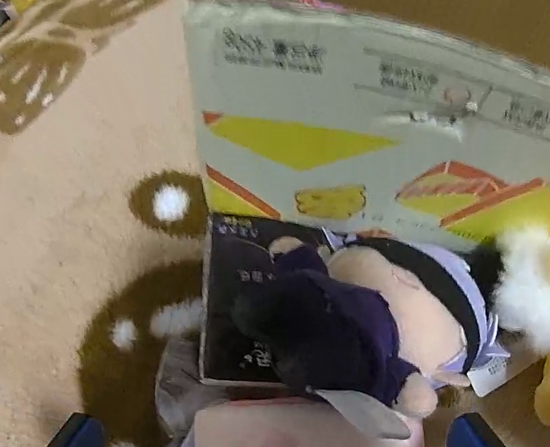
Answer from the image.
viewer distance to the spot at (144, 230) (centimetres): 18.6
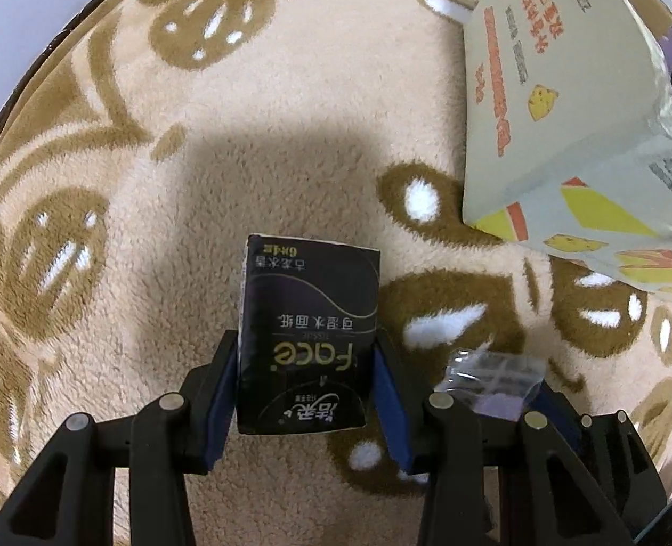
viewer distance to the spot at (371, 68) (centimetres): 14.8
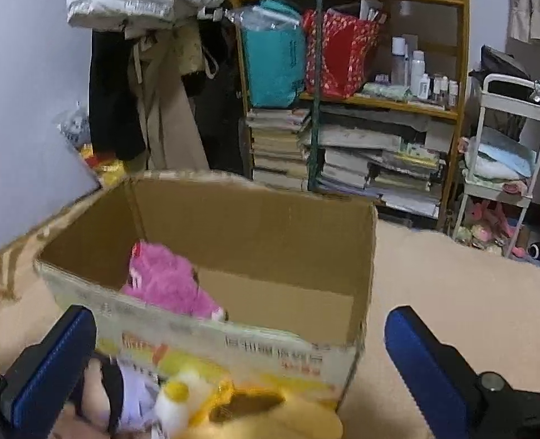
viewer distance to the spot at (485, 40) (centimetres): 87.0
